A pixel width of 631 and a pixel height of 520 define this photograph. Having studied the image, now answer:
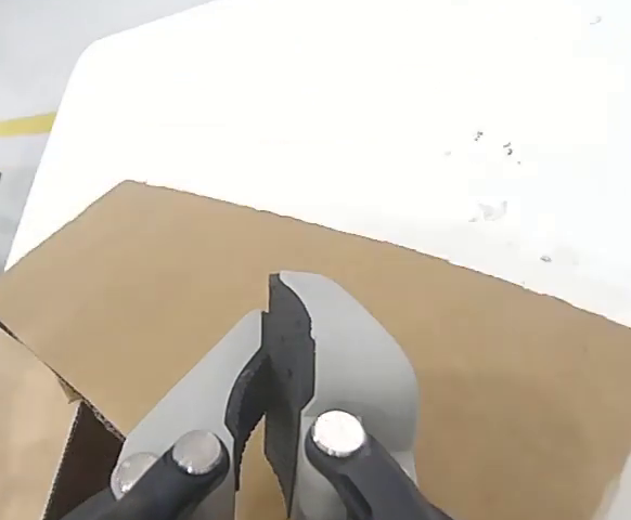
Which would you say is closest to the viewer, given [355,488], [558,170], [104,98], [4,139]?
[355,488]

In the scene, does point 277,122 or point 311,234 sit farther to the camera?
point 277,122

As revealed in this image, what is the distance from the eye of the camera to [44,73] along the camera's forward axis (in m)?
2.427

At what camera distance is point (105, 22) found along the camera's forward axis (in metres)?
2.185

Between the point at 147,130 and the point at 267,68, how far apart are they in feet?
0.536

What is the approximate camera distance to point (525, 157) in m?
0.279

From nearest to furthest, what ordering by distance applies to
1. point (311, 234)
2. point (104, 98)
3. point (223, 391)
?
point (223, 391), point (311, 234), point (104, 98)

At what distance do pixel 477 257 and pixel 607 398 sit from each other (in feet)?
0.482

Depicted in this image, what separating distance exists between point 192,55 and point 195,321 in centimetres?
39.8

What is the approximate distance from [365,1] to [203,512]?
385mm

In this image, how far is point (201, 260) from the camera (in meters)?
0.217

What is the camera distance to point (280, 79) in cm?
42.0

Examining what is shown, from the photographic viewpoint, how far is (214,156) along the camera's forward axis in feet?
1.462

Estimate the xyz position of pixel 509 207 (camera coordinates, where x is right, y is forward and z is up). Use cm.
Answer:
(9.8, 27.6, 2.7)

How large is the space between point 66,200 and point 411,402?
24.17 inches

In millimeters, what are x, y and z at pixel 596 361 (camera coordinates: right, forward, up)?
(77, 144, -28)

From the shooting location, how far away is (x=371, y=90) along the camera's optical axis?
0.358 meters

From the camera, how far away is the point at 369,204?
331mm

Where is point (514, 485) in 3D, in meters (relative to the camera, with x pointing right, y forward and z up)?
(0.050, 0.126, -0.056)

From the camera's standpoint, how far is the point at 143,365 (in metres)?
0.187

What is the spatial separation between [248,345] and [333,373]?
1.08 inches

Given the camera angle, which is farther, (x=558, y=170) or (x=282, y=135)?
(x=282, y=135)

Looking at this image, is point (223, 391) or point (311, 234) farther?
point (311, 234)
